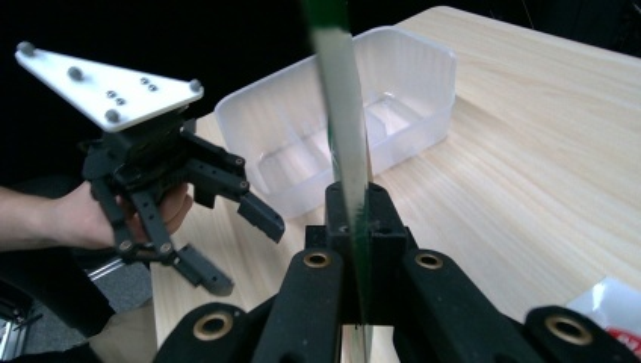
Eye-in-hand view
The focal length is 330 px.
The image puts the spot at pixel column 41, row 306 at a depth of 45.5 inches.
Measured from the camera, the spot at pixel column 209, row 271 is 7.9 inches away.
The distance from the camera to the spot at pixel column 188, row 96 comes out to 8.4 inches.
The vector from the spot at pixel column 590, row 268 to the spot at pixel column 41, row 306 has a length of 60.8 inches.
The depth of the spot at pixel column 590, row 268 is 9.5 inches.
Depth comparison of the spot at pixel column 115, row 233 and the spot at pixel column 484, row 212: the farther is the spot at pixel column 484, row 212.
